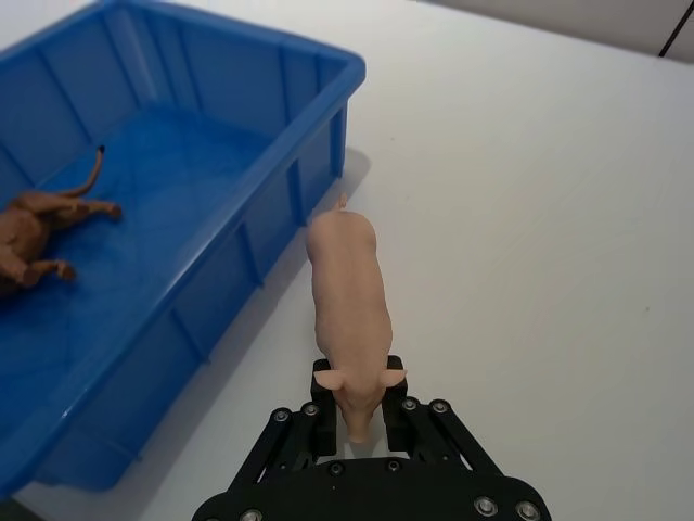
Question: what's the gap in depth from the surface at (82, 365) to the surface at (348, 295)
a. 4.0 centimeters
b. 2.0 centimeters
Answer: a

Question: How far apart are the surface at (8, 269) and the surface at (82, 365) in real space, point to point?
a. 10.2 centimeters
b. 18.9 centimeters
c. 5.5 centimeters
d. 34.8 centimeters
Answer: a

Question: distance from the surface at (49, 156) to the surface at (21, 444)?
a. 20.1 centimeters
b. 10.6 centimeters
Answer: a

